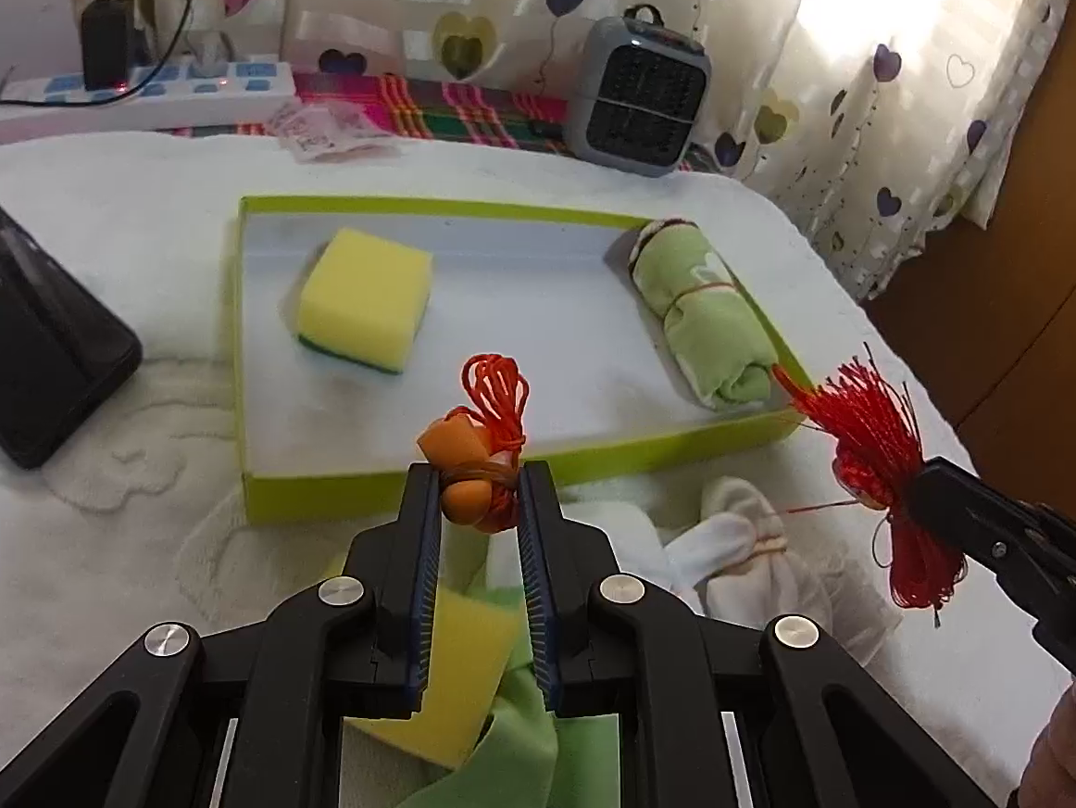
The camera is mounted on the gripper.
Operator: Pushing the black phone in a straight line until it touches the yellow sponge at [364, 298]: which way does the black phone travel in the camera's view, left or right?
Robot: right
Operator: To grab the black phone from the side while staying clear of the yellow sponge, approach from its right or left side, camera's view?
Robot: left
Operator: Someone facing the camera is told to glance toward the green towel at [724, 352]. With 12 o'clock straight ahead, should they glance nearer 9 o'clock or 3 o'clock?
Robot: 9 o'clock
